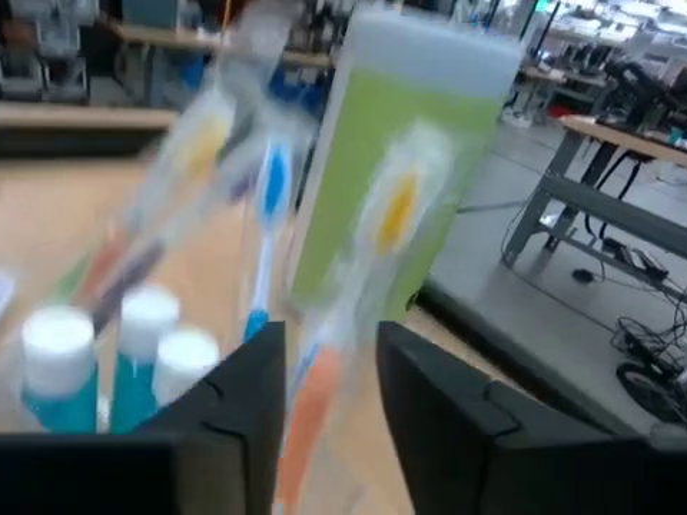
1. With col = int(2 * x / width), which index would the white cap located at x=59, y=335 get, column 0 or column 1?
Column 0.
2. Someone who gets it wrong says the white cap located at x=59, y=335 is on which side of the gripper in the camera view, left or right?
Right.
